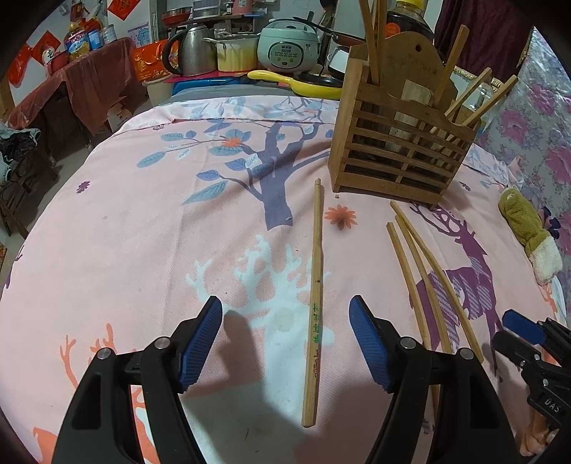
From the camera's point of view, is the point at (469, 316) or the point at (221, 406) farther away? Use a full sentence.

Between the point at (469, 316) and the point at (221, 406), the one that lies farther from the camera is the point at (469, 316).

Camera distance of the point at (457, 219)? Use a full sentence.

Seen from the camera, the point at (457, 219) lies at a depth of 0.222 m.

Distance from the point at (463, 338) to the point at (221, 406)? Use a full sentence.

Going straight from the point at (221, 406) to the point at (463, 338) covers 0.196 m.

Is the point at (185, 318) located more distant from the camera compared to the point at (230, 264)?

No

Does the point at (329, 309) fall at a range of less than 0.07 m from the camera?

No

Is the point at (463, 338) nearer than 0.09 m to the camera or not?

No

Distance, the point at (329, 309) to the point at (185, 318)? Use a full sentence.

Measured in 3D, the distance from the point at (329, 309) to the point at (185, 318) is 0.098 m.

